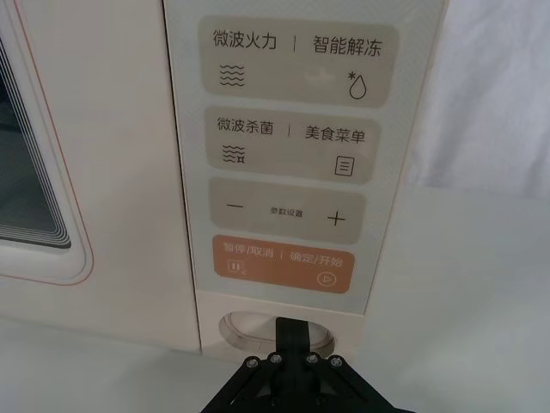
Input: Which is closer: the orange key located at (283, 265), the button located at (244, 327)?
Output: The orange key.
Input: How much length does the orange key located at (283, 265) have?
Output: 0.059 m.
Input: Distance of the orange key located at (283, 265) relative to the button located at (244, 327)?
Output: 0.047 m.
